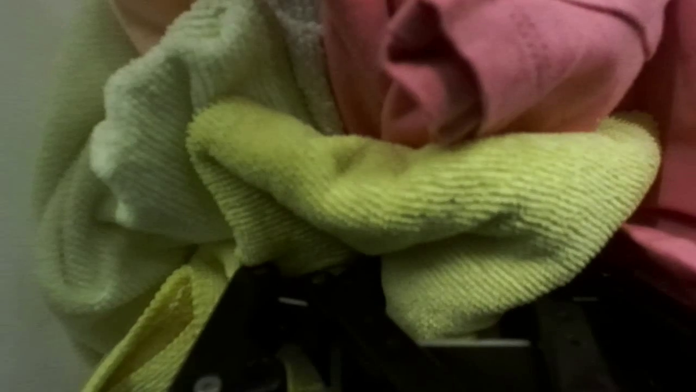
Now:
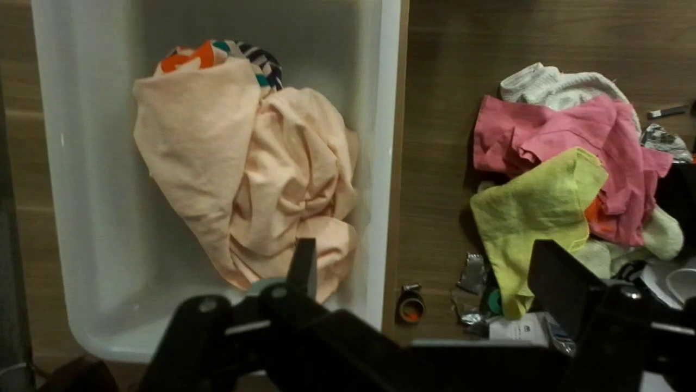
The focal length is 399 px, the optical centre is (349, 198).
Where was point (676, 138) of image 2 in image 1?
out of view
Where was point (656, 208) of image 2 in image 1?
out of view
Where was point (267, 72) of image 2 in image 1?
out of view
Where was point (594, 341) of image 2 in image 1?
on the gripper
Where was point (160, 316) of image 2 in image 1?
out of view
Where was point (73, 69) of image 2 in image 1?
out of view
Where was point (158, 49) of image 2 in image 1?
out of view
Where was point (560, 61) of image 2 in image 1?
out of view
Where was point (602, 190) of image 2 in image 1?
out of view
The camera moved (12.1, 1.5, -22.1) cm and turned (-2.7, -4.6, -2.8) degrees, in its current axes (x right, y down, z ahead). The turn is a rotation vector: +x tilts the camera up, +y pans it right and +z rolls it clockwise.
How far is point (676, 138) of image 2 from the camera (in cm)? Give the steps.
In image 1: out of view, so can't triangulate
Depth ~ 65.9 cm
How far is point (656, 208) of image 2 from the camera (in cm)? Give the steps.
In image 1: out of view, so can't triangulate
Depth ~ 59.3 cm
